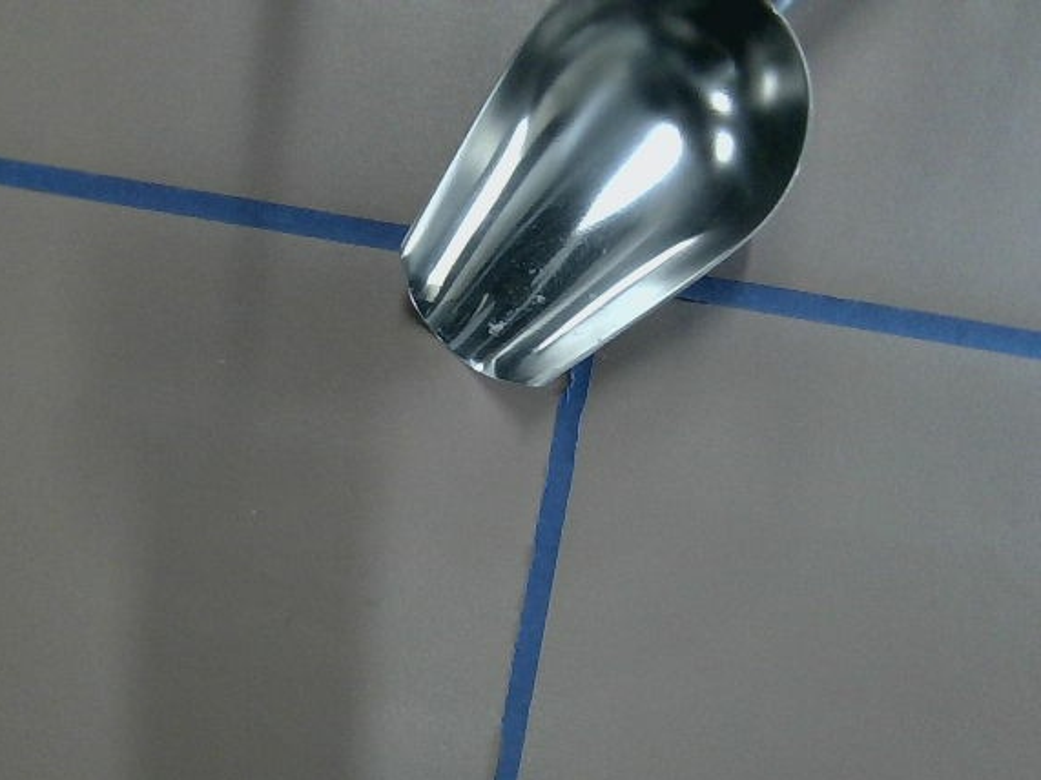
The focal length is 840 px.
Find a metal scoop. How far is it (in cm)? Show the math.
Pixel: (613, 174)
Opposite edges: (488, 96), (728, 256)
Size in pixels = sqrt((728 - 488)^2 + (256 - 96)^2) = 288 px
Real size: about 9.7 cm
Depth = focal length * real size / size in pixels = 840 * 9.7 / 288 = 28.3 cm
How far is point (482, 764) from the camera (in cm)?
33.4
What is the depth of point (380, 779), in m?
0.334
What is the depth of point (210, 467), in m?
0.325
